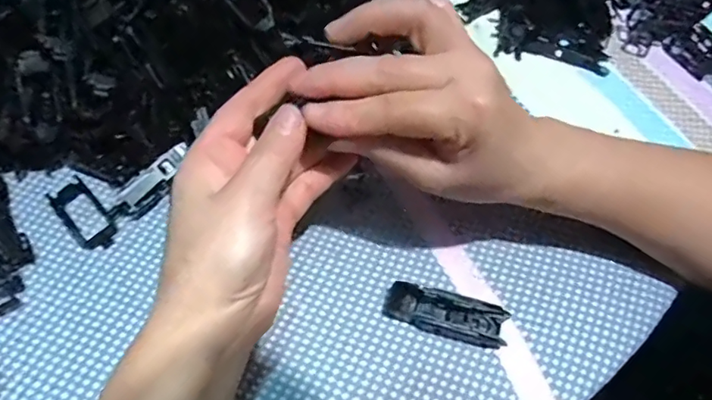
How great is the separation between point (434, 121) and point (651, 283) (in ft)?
0.621

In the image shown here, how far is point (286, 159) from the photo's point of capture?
231 millimetres

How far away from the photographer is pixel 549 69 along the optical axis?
412 mm

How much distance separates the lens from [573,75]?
407mm

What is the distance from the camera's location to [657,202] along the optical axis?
0.930 feet

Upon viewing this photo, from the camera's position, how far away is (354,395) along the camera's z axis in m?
0.283

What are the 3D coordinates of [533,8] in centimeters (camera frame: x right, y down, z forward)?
(14.1, -15.2, 42.4)

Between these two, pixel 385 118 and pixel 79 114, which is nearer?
pixel 385 118

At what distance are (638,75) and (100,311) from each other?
1.340ft

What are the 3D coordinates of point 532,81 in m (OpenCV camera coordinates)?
(0.137, -0.092, 0.415)

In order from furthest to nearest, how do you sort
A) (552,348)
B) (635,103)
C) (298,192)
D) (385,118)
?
(635,103), (552,348), (298,192), (385,118)

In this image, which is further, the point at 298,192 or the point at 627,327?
the point at 627,327

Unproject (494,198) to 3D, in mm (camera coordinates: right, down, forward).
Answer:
(70, -1, 270)

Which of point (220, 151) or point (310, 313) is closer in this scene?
point (220, 151)

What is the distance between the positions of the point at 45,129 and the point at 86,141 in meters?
0.022

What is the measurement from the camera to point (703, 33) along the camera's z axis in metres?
0.429

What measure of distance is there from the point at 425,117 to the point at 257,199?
0.080 m

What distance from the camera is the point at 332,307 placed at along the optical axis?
0.308 m

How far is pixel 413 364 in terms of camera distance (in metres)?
0.294

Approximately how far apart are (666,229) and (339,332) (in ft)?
0.615

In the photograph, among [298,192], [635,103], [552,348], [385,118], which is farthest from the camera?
[635,103]

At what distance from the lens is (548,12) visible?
0.422 m

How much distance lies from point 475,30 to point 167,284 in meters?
0.327
